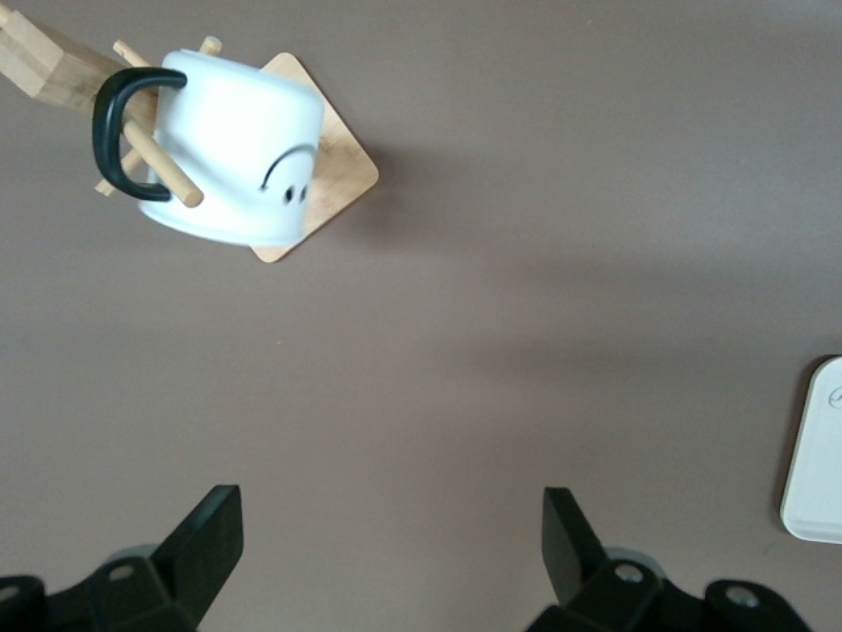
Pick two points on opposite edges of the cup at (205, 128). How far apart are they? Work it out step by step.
Physical size ≈ 8.7 cm
Edges: (188, 232), (218, 58)
Size in pixels = sqrt((218 - 188)^2 + (232 - 58)^2) = 177 px
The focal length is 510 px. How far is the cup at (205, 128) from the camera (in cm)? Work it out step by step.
Distance from the camera = focal length * physical size / size in pixels = 510 * 8.7 / 177 = 25.1 cm
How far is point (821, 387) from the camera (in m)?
0.562
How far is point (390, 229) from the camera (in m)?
0.553
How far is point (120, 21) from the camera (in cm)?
52.5
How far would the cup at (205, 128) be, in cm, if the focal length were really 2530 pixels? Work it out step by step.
Distance from the camera = focal length * physical size / size in pixels = 2530 * 8.7 / 177 = 124.4 cm
